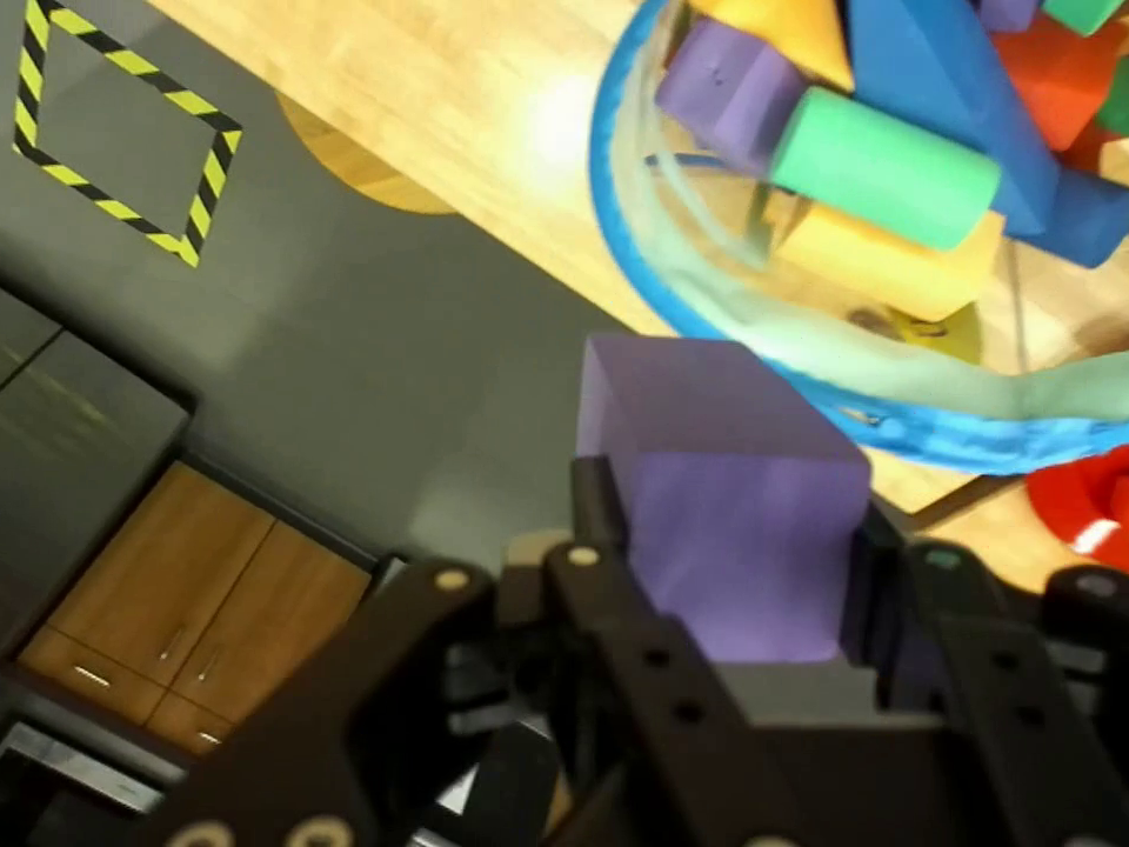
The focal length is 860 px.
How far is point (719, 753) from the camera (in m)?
0.08
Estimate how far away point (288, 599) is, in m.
2.50
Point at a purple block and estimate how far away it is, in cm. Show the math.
Location: (741, 478)
Edge pixels: (620, 495), (864, 511)
Size in pixels = sqrt((864 - 620)**2 + (511 - 495)**2) = 245 px
Physical size ~ 4.0 cm
Depth = focal length * physical size / size in pixels = 860 * 4.0 / 245 = 14.0 cm
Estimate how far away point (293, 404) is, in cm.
241.8
